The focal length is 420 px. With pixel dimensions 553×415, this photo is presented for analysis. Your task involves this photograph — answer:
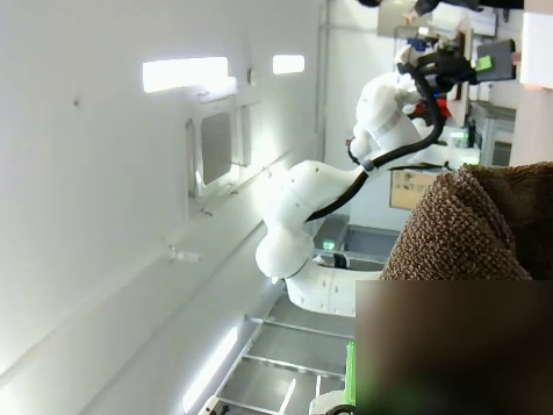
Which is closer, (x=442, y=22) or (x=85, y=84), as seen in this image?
(x=85, y=84)

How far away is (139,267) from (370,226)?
3929mm

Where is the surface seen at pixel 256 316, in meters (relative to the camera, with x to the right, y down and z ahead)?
(-0.217, 1.132, 4.304)

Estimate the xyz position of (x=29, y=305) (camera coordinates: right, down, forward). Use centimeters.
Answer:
(-112.5, 41.9, 166.4)

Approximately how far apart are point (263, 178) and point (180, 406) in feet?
7.450

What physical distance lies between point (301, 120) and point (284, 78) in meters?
0.769

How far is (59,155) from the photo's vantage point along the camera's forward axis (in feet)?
5.862

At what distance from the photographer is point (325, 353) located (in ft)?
12.887

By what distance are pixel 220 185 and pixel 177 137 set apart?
2.386 feet

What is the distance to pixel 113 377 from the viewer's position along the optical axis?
227.7cm

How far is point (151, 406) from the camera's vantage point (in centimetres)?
266.8

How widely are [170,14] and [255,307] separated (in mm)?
2926

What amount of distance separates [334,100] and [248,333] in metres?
3.450

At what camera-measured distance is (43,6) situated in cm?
153.0

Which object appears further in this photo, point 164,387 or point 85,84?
point 164,387

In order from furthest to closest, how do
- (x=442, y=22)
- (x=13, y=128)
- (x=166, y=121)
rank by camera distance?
1. (x=442, y=22)
2. (x=166, y=121)
3. (x=13, y=128)

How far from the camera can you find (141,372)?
100.36 inches

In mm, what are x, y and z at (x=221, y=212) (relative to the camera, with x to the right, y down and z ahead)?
(-449, 34, 3427)

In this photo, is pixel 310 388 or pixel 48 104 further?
pixel 310 388

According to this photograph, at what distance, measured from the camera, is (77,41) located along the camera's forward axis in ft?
5.833

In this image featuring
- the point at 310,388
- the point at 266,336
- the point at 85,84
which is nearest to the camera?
the point at 85,84

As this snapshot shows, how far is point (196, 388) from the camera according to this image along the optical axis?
325.5cm

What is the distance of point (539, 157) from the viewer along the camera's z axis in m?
0.679
